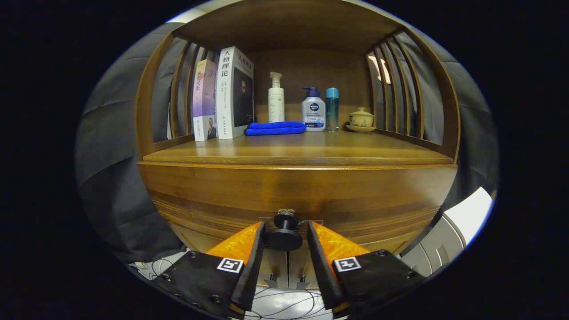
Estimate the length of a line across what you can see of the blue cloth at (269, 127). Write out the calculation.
Physical span ≈ 13.2 cm
Opposite edges: (245, 129), (305, 126)
Apparent span = sqrt((305 - 245)^2 + (129 - 126)^2) = 60 px
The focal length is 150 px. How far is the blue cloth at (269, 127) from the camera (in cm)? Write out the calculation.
Distance from the camera = focal length * physical span / apparent span = 150 * 13.2 / 60 = 33.0 cm
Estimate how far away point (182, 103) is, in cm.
25.2
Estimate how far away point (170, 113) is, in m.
0.226
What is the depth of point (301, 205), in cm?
13.9
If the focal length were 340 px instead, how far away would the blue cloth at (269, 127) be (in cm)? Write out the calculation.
Distance from the camera = focal length * physical span / apparent span = 340 * 13.2 / 60 = 74.8 cm
